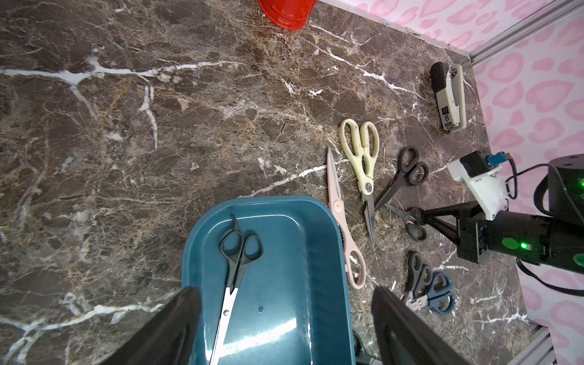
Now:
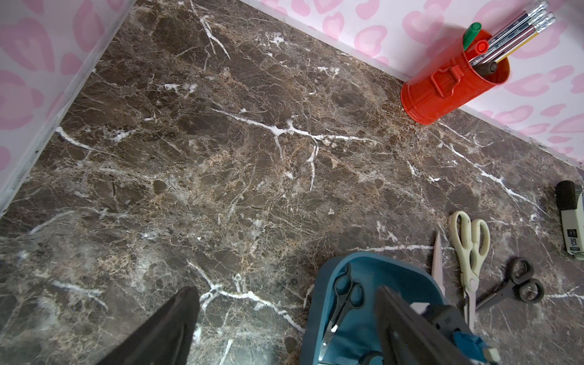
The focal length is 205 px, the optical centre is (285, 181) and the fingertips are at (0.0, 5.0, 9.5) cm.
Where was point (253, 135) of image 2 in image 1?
[27, 93]
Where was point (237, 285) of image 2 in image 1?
[72, 307]
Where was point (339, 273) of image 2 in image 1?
[225, 233]
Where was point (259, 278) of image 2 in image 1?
[107, 284]
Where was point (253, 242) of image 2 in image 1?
[80, 244]
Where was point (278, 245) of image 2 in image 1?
[124, 233]
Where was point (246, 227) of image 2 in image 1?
[60, 229]
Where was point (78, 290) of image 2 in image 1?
out of view
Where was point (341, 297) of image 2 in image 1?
[233, 257]
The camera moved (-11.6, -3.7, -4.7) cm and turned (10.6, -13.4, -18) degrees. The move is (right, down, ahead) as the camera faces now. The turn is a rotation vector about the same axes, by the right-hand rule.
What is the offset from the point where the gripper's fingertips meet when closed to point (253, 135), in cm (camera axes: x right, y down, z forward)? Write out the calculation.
Same point in image 1: (27, 93)
Lens distortion: small
Corrected for the turn = (27, 93) rotated by (-10.6, 13.4, 18) degrees = (159, 98)
Shift in x = 159 - 253 = -94 px
Pixels from centre = 159 - 285 = -126 px
Depth = (focal length * move right - pixels from centre * move ahead) / shift = (205 * (-11.6) - (-126) * (-4.7)) / (-94) = (-2378 - 592.2) / (-94) = -2970.2 / (-94) = 31.6 cm
Right of the camera ~ -4.9 cm
Down from the camera ~ -6.6 cm
Offset = (right, down, depth) - fingertips = (-4.9, -6.6, 31.6) - (0.0, 5.0, 9.5) = (-4.9, -11.6, 22.1) cm
Would the fingertips close on that exact spot? no
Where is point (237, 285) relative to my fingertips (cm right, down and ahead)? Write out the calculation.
Same point in image 1: (72, 307)
Lens distortion: small
Corrected for the turn = (72, 307) rotated by (-10.6, 13.4, 18) degrees = (111, 271)
Shift in x = 111 - 237 = -126 px
Pixels from centre = 111 - 285 = -174 px
Depth = (focal length * move right - pixels from centre * move ahead) / shift = (205 * (-11.6) - (-174) * (-4.7)) / (-126) = (-2378 - 817.8) / (-126) = -3195.8 / (-126) = 25.4 cm
Right of the camera ~ -6.0 cm
Down from the camera ~ 12.0 cm
Offset = (right, down, depth) - fingertips = (-6.0, 12.0, 25.4) - (0.0, 5.0, 9.5) = (-6.0, 7.0, 15.9) cm
Would the fingertips close on that exact spot? no
